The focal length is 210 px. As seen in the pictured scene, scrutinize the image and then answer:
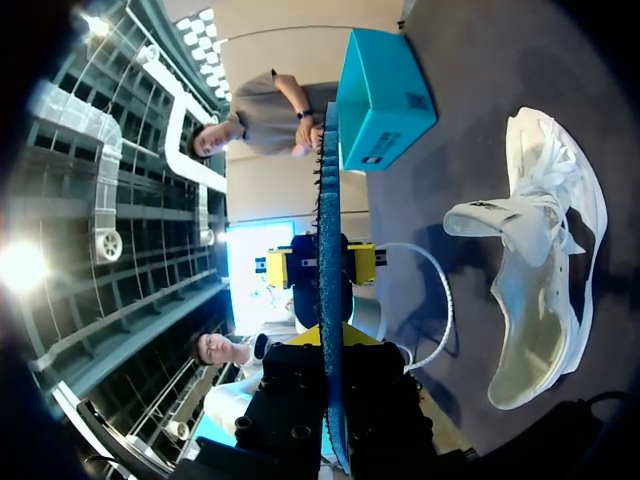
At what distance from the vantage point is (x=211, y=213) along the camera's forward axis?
5.40 meters

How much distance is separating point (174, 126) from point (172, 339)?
200.09 inches

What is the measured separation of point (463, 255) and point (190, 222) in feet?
21.02

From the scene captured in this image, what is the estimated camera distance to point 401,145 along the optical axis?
46.5cm

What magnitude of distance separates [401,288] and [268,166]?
1.77 meters

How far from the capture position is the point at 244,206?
74.59 inches

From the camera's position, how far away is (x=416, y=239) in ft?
1.67

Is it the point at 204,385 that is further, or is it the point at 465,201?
the point at 204,385

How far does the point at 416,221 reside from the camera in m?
0.50

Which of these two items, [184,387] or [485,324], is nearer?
[485,324]

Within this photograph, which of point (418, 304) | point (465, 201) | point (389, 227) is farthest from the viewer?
point (389, 227)

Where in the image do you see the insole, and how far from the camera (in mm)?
[330,251], 74 mm

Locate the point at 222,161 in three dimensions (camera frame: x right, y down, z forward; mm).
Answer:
(-3081, -2325, 4900)

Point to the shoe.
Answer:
(545, 271)

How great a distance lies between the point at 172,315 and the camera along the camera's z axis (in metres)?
3.83

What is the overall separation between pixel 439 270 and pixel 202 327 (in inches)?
266.03

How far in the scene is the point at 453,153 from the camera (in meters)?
0.31

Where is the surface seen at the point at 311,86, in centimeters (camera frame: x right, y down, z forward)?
(-13.0, -91.4, 95.3)

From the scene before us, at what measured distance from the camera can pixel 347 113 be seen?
66.7cm
